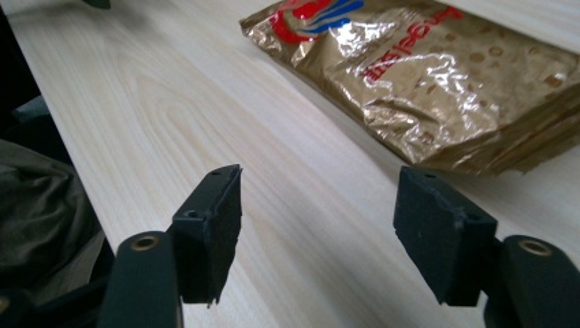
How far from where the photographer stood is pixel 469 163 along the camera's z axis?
0.12 metres

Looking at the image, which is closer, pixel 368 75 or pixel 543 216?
pixel 543 216

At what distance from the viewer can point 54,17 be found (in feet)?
1.05

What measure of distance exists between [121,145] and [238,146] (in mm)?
85

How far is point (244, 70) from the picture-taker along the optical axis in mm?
207

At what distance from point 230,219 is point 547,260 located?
0.07m

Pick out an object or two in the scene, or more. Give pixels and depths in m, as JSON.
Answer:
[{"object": "packet", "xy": [439, 82], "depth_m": 0.138}]

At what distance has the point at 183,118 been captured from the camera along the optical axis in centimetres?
19.6

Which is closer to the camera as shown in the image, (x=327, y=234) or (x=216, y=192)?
(x=216, y=192)

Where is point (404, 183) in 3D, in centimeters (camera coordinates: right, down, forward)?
(3.6, 0.6, 9.3)

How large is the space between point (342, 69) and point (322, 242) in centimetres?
9.2

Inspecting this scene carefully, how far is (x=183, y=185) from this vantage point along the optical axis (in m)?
0.17

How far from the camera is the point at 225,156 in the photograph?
0.567ft

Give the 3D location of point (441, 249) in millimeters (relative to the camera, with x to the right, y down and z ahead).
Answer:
(38, 21, 74)

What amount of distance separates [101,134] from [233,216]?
169 mm

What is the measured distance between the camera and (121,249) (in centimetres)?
6.2

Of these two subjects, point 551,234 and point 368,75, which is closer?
point 551,234

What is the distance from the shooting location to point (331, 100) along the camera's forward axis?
0.579 feet
